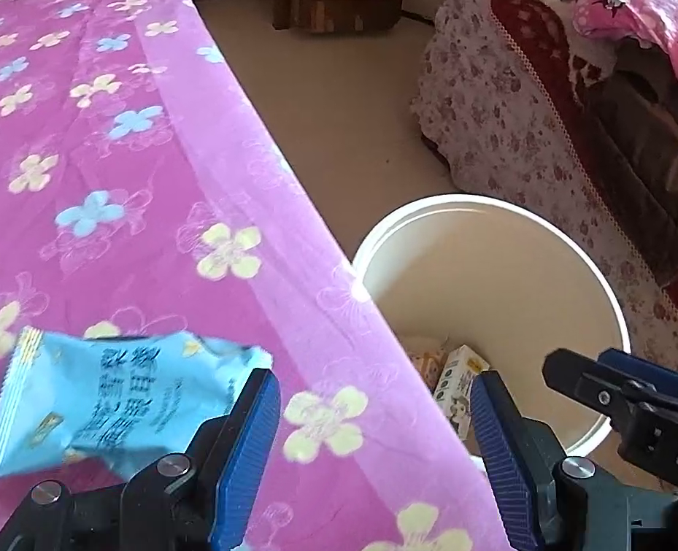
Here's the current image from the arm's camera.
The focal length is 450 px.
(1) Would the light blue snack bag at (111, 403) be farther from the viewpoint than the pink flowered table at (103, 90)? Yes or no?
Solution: no
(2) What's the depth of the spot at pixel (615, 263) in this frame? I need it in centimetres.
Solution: 57.2 cm
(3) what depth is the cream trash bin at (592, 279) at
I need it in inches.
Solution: 15.3 in
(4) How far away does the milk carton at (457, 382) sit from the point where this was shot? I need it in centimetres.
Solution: 51.8 cm
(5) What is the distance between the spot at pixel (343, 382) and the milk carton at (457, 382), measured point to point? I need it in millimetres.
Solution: 349 mm
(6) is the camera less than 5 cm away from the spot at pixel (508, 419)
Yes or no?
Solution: no
